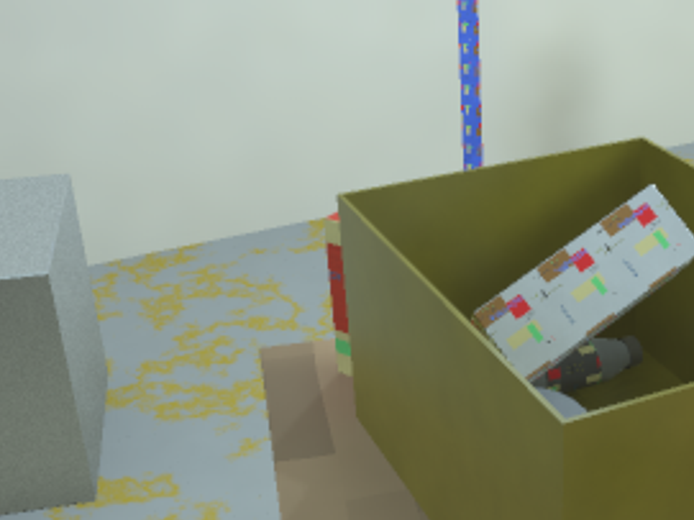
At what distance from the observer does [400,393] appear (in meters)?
0.986

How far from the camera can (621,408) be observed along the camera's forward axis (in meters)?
0.706

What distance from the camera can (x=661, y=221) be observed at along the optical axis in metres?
0.925

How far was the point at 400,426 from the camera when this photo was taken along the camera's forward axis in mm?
1006

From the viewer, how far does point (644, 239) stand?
0.923 m

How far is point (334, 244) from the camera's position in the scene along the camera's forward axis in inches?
45.16

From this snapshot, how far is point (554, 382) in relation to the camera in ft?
3.630

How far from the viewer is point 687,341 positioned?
1111mm
